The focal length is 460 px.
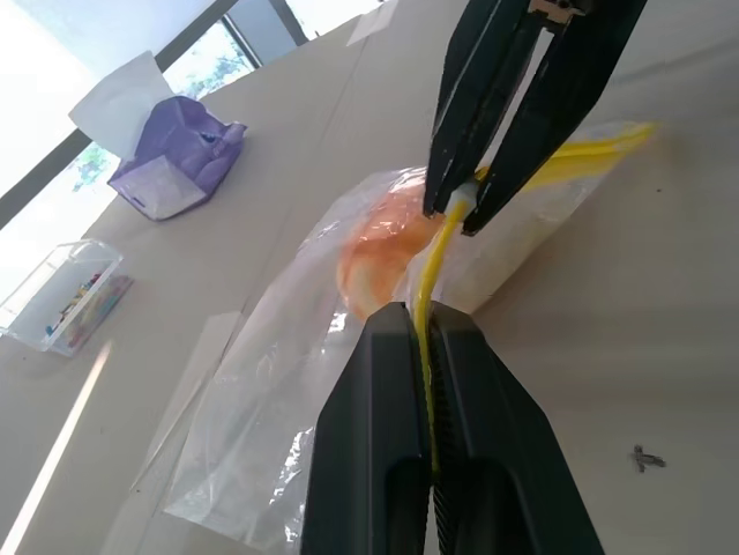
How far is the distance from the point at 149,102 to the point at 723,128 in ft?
1.511

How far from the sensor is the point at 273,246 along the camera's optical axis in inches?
12.41

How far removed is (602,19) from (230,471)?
205mm

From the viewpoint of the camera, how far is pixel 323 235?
242 mm

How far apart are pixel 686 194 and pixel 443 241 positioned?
4.83 inches

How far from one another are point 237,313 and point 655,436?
22.8cm

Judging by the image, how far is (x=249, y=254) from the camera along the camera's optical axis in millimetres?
326

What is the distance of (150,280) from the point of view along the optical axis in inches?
15.48

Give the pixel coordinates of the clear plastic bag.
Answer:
[260,429]

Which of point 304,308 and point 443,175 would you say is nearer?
point 443,175

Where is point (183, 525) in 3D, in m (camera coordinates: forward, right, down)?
(0.195, -0.081, 0.105)

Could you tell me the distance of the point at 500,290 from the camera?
7.33 inches

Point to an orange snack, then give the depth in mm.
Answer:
(375,248), 184 mm

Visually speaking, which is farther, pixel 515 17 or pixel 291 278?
pixel 291 278

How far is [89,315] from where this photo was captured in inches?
15.21

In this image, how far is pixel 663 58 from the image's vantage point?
22.3 centimetres

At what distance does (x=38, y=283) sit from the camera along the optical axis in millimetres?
420

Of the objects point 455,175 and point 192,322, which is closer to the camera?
point 455,175

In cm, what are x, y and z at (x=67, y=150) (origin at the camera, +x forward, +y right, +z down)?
(70.7, -47.6, -20.9)
